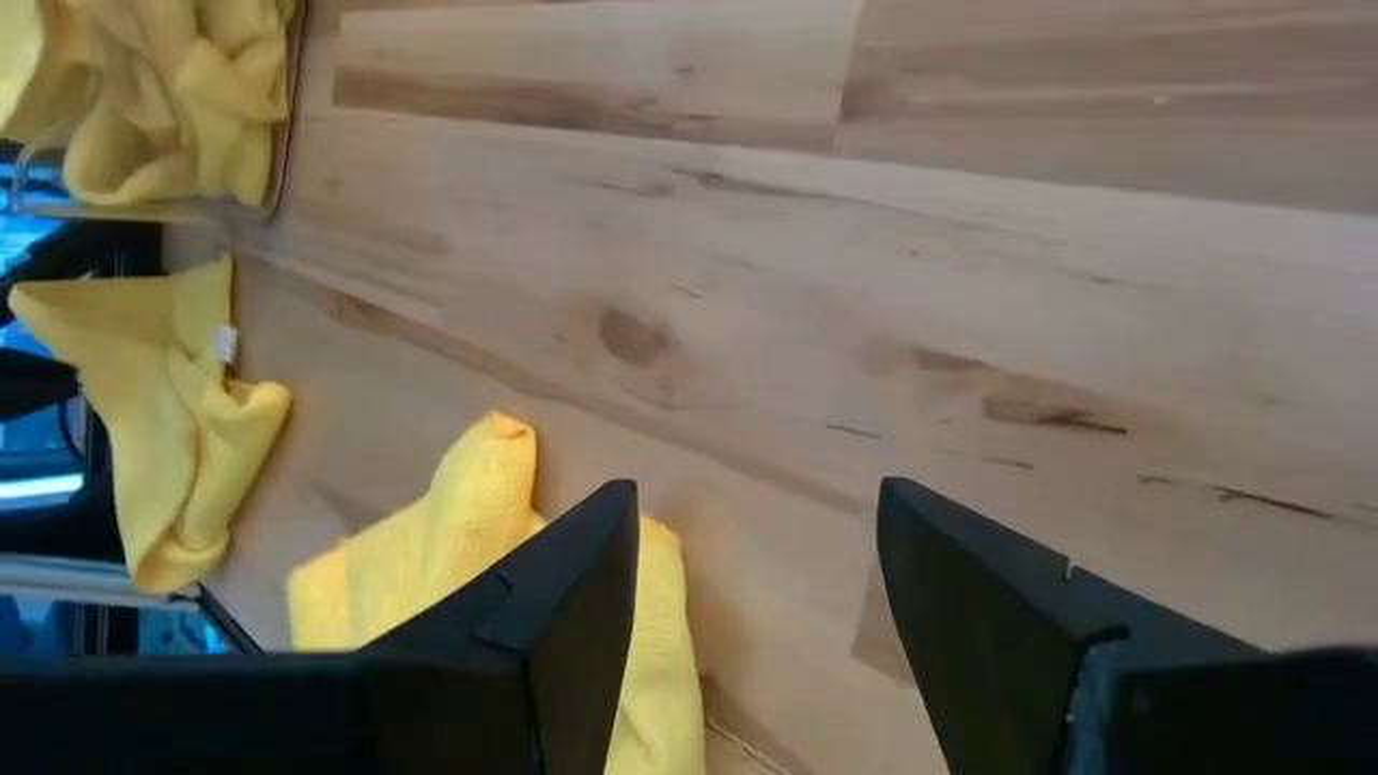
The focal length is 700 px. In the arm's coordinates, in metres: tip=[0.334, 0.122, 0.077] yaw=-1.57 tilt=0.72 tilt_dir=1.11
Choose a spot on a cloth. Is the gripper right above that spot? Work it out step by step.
Cloth: pixel (164, 67)
Where the gripper would land: (958, 445)
Error right in the image ≈ -0.347 m
Error up in the image ≈ 0.156 m
Image right, in the arm's axes = (cos(yaw), sin(yaw)) = (cos(-1.57), sin(-1.57)) = (0.001, -1.000)
Image up, in the arm's axes = (-sin(yaw), cos(yaw)) = (1.000, 0.001)
Move = error right · image right + error up · image up = -0.347 · (0.001, -1.000) + 0.156 · (1.000, 0.001) = (0.156, 0.347) m
Goal = tip + move = (0.334, 0.122) + (0.156, 0.347) = (0.490, 0.469) m
Length of the move = √(0.156² + 0.347²) = 0.380 m
Lined up (within 0.02 m)? 0.380 ≥ 0.02, so no
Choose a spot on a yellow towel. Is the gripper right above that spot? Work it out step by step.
Yellow towel: pixel (438, 537)
Where the gripper would land: (958, 445)
Error right in the image ≈ -0.159 m
Error up in the image ≈ -0.040 m
Image right, in the arm's axes = (cos(yaw), sin(yaw)) = (cos(-1.57), sin(-1.57)) = (0.001, -1.000)
Image up, in the arm's axes = (-sin(yaw), cos(yaw)) = (1.000, 0.001)
Move = error right · image right + error up · image up = -0.159 · (0.001, -1.000) + (-0.040) · (1.000, 0.001) = (-0.040, 0.159) m
Goal = tip + move = (0.334, 0.122) + (-0.040, 0.159) = (0.294, 0.281) m
Length of the move = √((-0.040)² + 0.159²) = 0.164 m
Lined up (within 0.02 m)? 0.164 ≥ 0.02, so no
